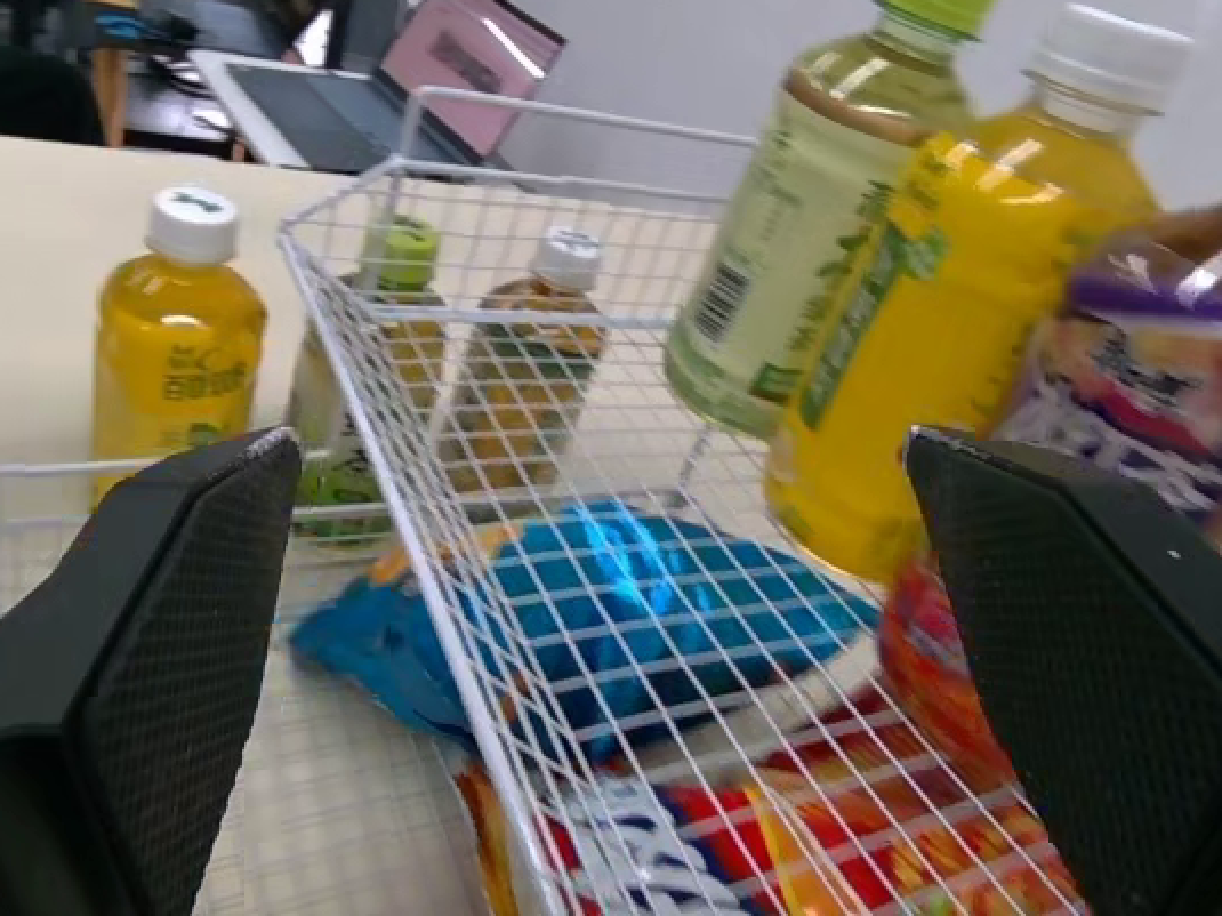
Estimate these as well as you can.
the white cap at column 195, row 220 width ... 3 cm
